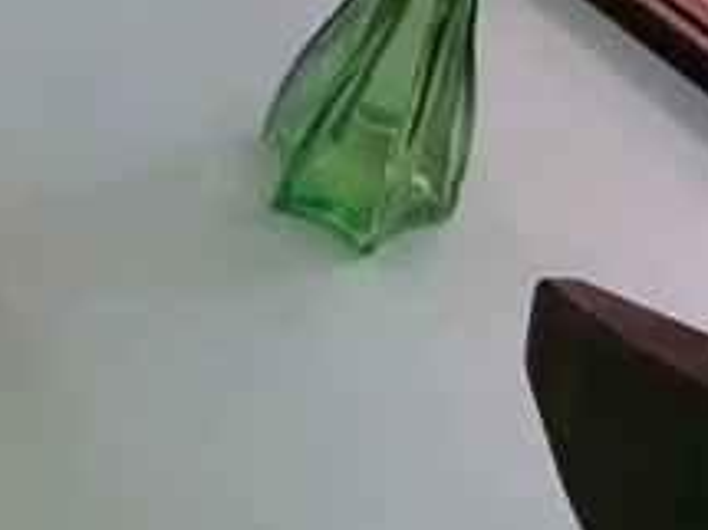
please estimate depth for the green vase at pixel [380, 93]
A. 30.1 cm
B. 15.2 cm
A.
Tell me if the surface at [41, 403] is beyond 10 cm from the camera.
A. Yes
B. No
A.
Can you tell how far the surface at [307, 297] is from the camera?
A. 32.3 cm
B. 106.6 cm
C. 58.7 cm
A.
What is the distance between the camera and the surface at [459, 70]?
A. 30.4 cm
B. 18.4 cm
A.
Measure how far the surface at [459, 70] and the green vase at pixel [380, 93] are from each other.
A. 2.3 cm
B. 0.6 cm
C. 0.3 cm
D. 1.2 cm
A.
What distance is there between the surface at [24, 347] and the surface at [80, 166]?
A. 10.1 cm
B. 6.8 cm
B.
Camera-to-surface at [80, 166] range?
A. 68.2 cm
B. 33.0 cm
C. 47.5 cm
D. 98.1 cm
B.
